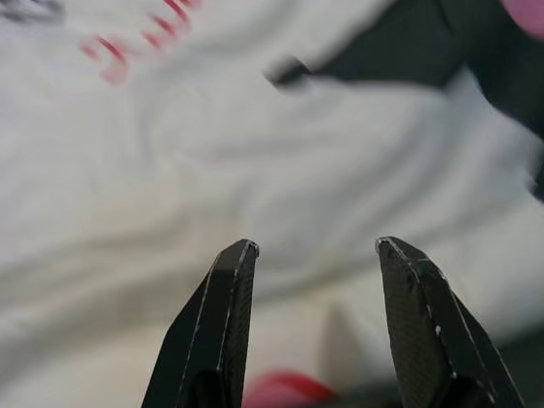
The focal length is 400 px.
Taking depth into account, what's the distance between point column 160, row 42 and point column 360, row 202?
Straight line: 17.4 cm.

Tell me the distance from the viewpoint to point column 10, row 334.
Roughly 19.7 cm from the viewpoint.

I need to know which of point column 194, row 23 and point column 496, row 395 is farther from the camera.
That would be point column 194, row 23.

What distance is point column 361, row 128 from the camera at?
Close to 19.3 cm.

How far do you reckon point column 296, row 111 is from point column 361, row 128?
It's about 3.5 cm.

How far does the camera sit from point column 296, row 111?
Roughly 20.4 cm from the viewpoint.

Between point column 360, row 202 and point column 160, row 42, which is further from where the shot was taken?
I think point column 160, row 42.

